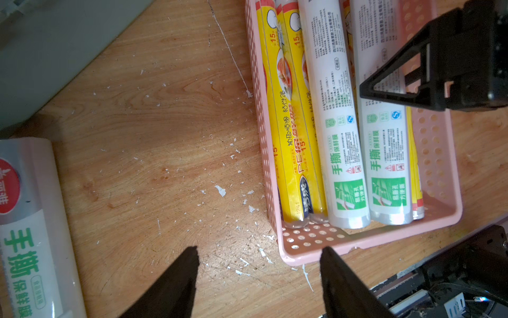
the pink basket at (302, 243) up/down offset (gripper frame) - Down: 9.7 centimeters
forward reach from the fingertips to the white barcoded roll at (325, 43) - 17.7 centimeters
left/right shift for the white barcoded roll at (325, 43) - Right: 8.1 centimeters
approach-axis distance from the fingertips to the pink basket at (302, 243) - 8.3 centimeters
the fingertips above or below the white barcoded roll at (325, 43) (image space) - Below
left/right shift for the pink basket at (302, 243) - Right: 5.6 centimeters
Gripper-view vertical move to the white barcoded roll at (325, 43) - Up
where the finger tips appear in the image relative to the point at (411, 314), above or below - Above
